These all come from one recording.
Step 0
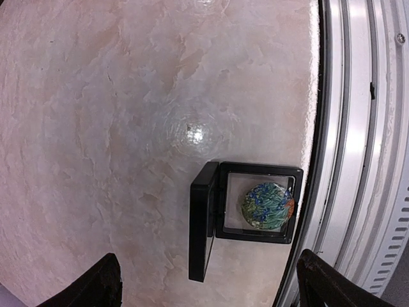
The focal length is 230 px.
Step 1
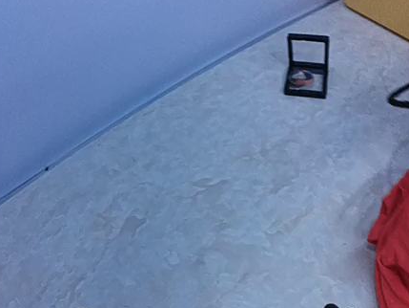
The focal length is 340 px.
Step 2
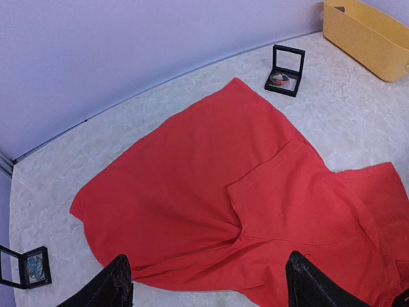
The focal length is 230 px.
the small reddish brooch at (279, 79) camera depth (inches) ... 18
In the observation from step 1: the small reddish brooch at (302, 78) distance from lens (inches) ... 21
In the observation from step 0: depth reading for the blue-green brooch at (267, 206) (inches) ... 7
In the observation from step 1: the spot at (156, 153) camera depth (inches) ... 20
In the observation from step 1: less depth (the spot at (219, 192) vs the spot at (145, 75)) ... spot at (219, 192)
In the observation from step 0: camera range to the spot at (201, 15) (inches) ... 7
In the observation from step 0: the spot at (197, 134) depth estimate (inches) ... 8
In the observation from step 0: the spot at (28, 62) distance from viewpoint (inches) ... 9
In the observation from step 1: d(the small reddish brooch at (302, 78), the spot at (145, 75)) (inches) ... 11
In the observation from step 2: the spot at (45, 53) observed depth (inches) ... 14
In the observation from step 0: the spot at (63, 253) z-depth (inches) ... 10
